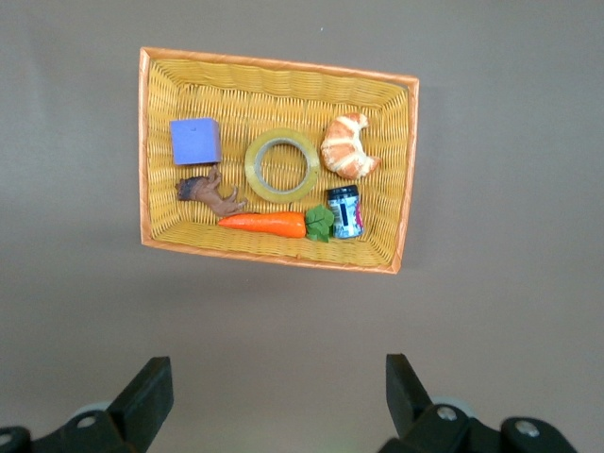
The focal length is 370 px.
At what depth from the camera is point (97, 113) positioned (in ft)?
1.91

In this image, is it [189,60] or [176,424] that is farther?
[176,424]

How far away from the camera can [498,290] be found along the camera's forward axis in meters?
0.61

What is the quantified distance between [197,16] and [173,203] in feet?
0.96

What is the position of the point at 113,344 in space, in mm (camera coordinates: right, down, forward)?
(-333, 204, 633)

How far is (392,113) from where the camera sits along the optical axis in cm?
54.9

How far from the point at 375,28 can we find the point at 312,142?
199mm

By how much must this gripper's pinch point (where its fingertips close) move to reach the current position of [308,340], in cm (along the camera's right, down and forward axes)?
(1.8, 13.4, 46.6)

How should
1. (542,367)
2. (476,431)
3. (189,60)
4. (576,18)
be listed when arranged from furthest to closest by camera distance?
(542,367) > (576,18) > (189,60) > (476,431)

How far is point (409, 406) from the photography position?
11.5cm

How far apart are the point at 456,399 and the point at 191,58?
70.0 cm

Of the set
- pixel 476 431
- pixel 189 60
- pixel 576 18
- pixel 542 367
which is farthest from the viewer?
pixel 542 367

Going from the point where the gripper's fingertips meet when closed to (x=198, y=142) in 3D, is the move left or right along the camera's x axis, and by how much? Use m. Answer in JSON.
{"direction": "left", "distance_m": 0.141}

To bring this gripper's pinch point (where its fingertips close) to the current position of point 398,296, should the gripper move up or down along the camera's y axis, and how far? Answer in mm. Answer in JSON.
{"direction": "down", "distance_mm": 57}

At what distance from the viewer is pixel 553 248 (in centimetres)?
60.4

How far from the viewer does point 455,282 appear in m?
0.61

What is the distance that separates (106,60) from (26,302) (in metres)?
0.43

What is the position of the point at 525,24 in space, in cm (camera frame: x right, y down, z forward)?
(34.0, -31.4, 55.6)

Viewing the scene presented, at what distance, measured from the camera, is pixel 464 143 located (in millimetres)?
583

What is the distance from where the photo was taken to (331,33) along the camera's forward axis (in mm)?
563

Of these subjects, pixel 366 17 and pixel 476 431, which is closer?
pixel 476 431

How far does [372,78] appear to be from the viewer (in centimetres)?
50.6

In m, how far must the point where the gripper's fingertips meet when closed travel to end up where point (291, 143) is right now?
0.44

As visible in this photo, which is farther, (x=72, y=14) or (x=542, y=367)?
(x=542, y=367)

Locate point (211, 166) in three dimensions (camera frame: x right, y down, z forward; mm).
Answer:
(-147, -98, 580)

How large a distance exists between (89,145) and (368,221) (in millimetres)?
472

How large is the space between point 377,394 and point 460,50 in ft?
1.93
